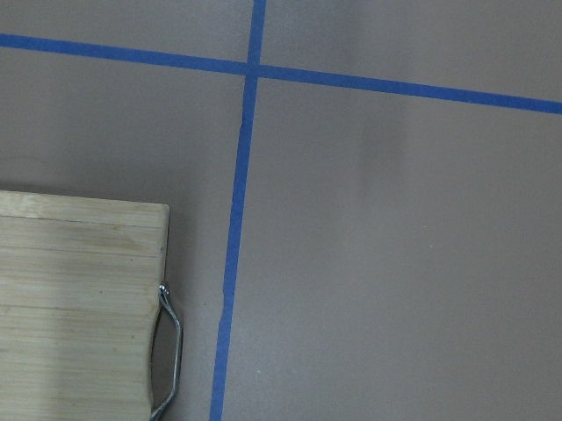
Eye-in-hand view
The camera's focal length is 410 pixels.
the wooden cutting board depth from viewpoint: 12.2 in
